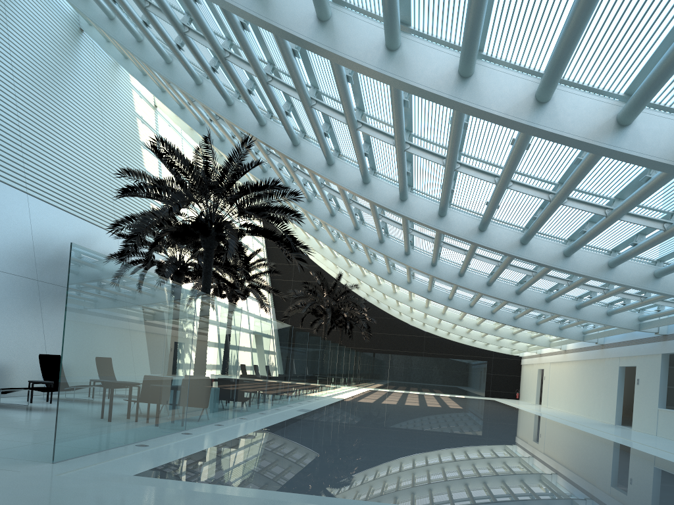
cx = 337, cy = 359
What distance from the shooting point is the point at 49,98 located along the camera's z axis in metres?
18.3

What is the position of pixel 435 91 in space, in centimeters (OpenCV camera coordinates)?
(118, -323, 691)

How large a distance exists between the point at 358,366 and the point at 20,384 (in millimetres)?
28506

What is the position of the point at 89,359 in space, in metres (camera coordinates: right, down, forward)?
(-3.19, 0.00, 7.41)

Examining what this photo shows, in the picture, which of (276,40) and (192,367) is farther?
(192,367)

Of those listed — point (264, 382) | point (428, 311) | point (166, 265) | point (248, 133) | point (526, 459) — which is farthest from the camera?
point (428, 311)

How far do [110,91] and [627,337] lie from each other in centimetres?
2202

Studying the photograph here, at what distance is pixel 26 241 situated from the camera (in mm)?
16123

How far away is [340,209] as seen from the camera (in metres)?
19.8

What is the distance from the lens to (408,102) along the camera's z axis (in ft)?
28.2

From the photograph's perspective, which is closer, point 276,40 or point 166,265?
point 276,40

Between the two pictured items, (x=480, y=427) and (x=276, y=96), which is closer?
(x=276, y=96)

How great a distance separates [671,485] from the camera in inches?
354

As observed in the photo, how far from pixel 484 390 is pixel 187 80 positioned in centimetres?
3246

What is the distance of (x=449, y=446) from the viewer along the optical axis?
38.8ft

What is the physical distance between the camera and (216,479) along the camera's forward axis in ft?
22.4

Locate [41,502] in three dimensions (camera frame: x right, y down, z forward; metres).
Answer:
(-2.63, 1.28, 5.10)

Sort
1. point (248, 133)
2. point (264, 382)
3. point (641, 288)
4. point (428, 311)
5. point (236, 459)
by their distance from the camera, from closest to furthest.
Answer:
1. point (236, 459)
2. point (641, 288)
3. point (248, 133)
4. point (264, 382)
5. point (428, 311)

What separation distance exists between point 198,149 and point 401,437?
894cm

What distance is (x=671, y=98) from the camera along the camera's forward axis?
6.45 m

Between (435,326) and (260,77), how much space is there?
27.9 metres

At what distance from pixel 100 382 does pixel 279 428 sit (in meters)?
5.45

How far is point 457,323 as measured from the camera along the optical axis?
1212 inches
